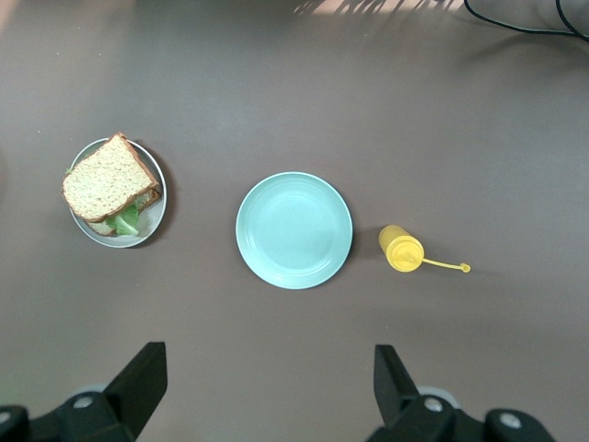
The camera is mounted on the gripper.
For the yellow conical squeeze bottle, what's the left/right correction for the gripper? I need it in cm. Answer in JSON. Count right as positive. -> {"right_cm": 14.9}
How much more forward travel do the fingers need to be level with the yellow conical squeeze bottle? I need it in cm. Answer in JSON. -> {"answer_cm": 28.9}
